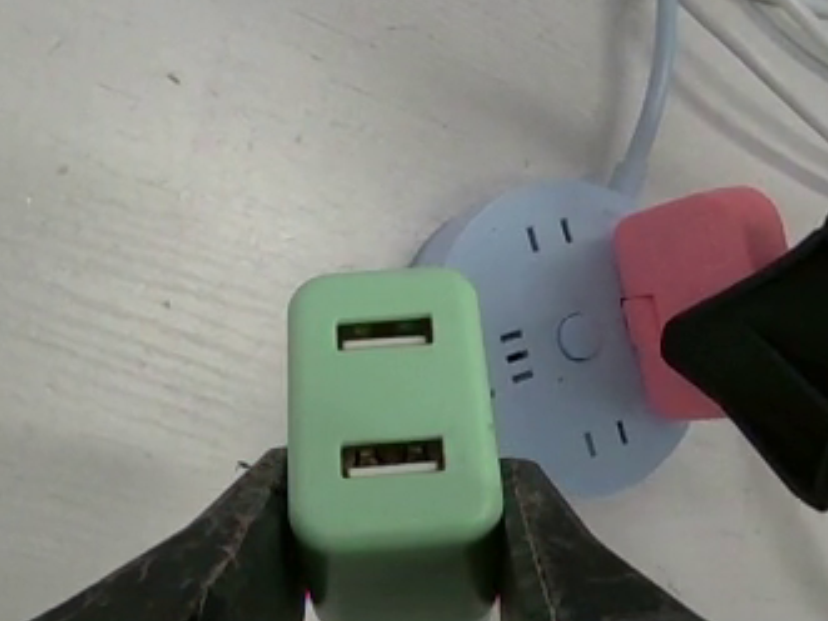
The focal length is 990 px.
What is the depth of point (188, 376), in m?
0.287
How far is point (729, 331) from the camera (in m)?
0.257
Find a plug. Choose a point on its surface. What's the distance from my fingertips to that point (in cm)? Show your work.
Where the fingertips would meet: pixel (405, 478), depth: about 14.9 cm
Plug: pixel (396, 494), depth: about 11.6 cm
Ahead = object depth - fingertip depth = 11.6 - 14.9 = -3.3 cm
Right of the fingertips: about 0.0 cm
Down from the fingertips: about -0.2 cm
Distance = sqrt(ahead^2 + right^2 + down^2) = sqrt((-3.3)^2 + 0.0^2 + (-0.2)^2) = 3.3 cm
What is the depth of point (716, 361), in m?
0.262
